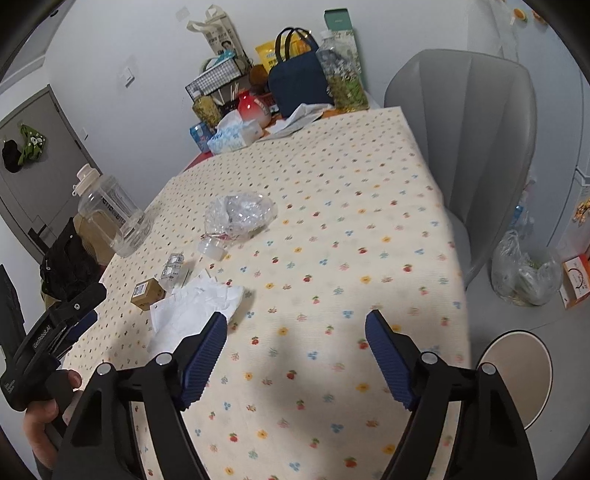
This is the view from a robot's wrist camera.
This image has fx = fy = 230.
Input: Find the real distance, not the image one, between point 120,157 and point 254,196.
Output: 61.7 inches.
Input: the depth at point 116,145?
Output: 43.7 inches.
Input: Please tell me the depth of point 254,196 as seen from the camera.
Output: 12.1 inches.
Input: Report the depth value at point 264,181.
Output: 14.7 inches.
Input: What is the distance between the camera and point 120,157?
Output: 46.7 inches.
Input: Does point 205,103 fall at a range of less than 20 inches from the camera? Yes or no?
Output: No.
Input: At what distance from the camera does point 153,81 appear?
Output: 31.5 inches.
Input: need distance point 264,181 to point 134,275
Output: 11.6 inches.
